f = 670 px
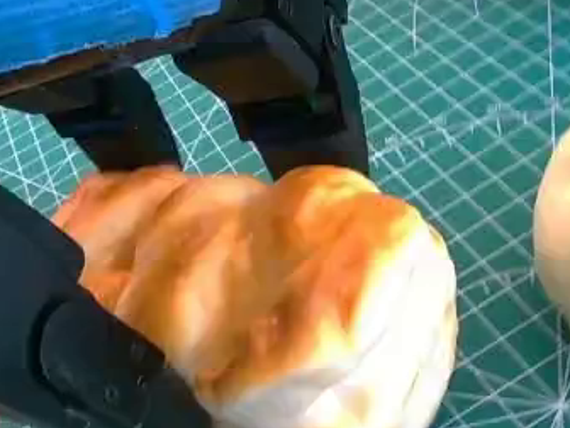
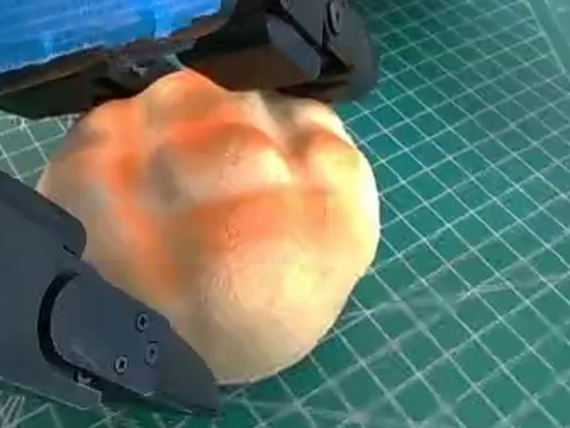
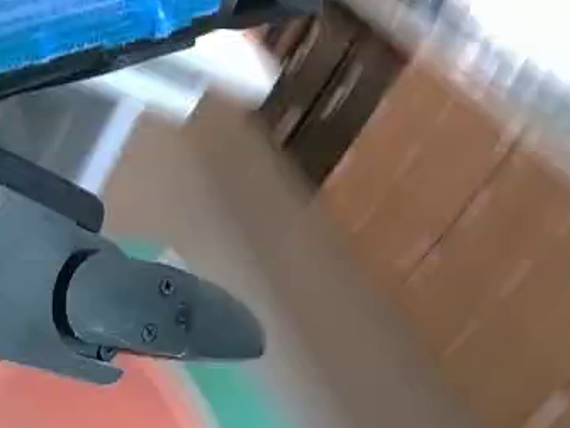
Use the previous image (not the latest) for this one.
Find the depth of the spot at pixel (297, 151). 13.7cm.
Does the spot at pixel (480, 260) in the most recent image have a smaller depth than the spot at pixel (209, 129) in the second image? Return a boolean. False
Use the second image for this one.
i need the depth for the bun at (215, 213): 12.4cm.
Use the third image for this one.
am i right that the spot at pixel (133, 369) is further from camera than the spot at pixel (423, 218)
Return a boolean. False
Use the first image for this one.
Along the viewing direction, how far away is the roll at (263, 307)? 12.3cm.
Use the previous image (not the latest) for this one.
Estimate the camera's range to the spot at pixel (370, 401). 15.5cm.
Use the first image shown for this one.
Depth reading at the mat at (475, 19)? 23.0cm.
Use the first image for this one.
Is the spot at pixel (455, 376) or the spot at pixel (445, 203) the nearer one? The spot at pixel (455, 376).
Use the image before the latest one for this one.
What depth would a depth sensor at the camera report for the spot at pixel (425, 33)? 25.0cm.
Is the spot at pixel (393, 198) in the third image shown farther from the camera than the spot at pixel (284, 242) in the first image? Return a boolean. True
